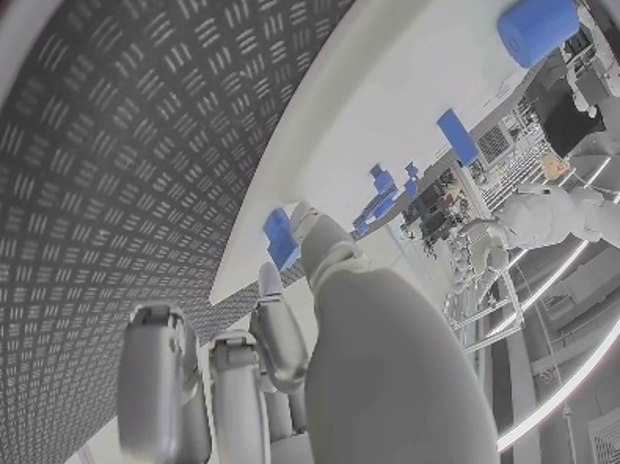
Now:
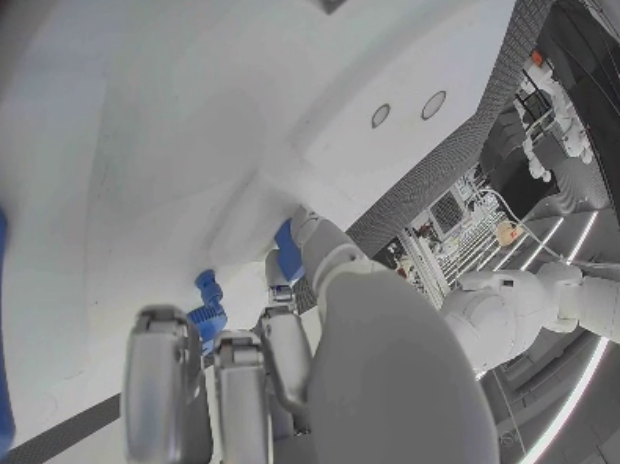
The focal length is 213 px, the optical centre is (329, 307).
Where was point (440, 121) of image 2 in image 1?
[503, 94]
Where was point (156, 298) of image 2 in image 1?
[390, 170]
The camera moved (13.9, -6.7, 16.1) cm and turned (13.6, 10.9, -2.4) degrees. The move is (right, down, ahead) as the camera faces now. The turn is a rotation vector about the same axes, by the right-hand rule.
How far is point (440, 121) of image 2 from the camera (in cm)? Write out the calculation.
Match in image 1: (503, 94)
Lens distortion: too large to triangulate
Estimated depth ≈ 14.6 cm
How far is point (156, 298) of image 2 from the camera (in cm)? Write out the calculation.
Match in image 1: (390, 170)
Lens distortion: too large to triangulate
Estimated depth ≈ 10.7 cm
